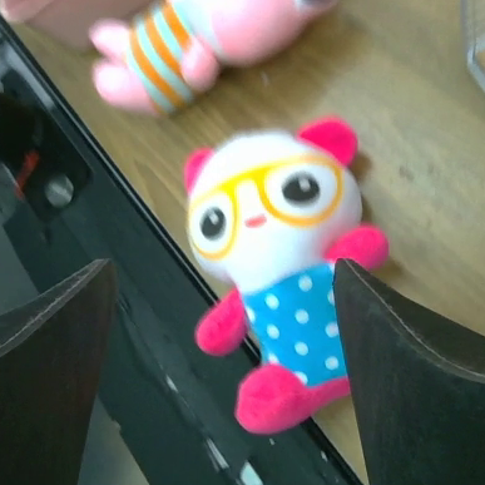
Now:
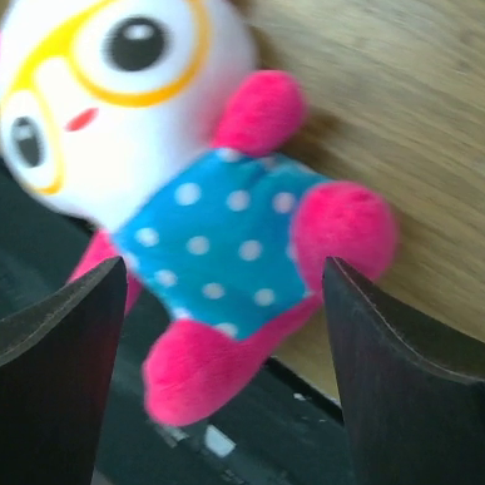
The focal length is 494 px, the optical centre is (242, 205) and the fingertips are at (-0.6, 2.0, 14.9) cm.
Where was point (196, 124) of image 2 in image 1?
[320, 244]
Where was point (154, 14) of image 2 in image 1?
[315, 175]
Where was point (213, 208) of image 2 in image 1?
[317, 297]
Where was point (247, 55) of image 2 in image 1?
[358, 213]
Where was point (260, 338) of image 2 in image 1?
[319, 391]
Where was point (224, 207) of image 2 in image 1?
[325, 298]
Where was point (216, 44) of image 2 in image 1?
[343, 201]
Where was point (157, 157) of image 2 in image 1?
[292, 257]
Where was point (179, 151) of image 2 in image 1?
[306, 257]
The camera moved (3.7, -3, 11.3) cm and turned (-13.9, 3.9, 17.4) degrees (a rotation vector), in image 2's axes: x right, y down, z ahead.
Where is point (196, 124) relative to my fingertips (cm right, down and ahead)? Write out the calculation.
In image 1: (320, 244)
Lens distortion: small
With the camera's turn undone = (320, 244) rotated by (13.9, -3.9, -17.4) degrees = (277, 105)
Parallax in x = 277 - 196 = 81 px
Pixels from centre = 277 - 242 = 35 px
Depth = (focal length · move right - pixels from centre · move ahead) / parallax = (494 · 3.7 - 35 · 11.3) / 81 = (1827.8 - 395.5) / 81 = 1432.3 / 81 = 17.7 cm
Right of the camera = (x - centre x) · depth / focal length = (196 - 242) · 17.7 / 494 = -1.6 cm
Down from the camera = (y - centre y) · depth / focal length = (124 - 205) · 17.7 / 494 = -2.9 cm
Offset = (right, down, depth) - fingertips = (-1.6, -2.9, 17.7) - (-0.6, 2.0, 14.9) = (-1.0, -4.9, 2.8) cm
Would closing now pinch that exact spot? no
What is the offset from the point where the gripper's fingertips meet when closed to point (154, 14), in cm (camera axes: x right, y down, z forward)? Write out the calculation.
In image 1: (315, 175)
Lens distortion: small
With the camera's turn undone = (315, 175) rotated by (13.9, -3.9, -17.4) degrees = (253, 36)
Parallax in x = 253 - 154 = 99 px
Pixels from centre = 253 - 242 = 11 px
Depth = (focal length · move right - pixels from centre · move ahead) / parallax = (494 · 3.7 - 11 · 11.3) / 99 = (1827.8 - 124.3) / 99 = 1703.5 / 99 = 17.2 cm
Right of the camera = (x - centre x) · depth / focal length = (154 - 242) · 17.2 / 494 = -3.1 cm
Down from the camera = (y - centre y) · depth / focal length = (14 - 205) · 17.2 / 494 = -6.7 cm
Offset = (right, down, depth) - fingertips = (-3.1, -6.7, 17.2) - (-0.6, 2.0, 14.9) = (-2.5, -8.7, 2.3) cm
Would closing now pinch that exact spot? no
